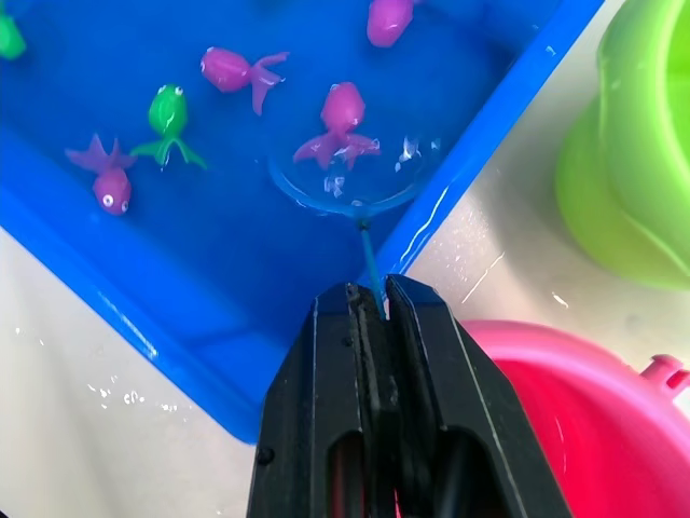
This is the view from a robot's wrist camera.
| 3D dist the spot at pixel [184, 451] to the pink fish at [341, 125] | 17.1 centimeters |
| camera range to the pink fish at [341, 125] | 18.0 centimeters |
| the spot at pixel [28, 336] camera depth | 22.0 centimeters |
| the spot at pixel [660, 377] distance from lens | 12.3 centimeters |
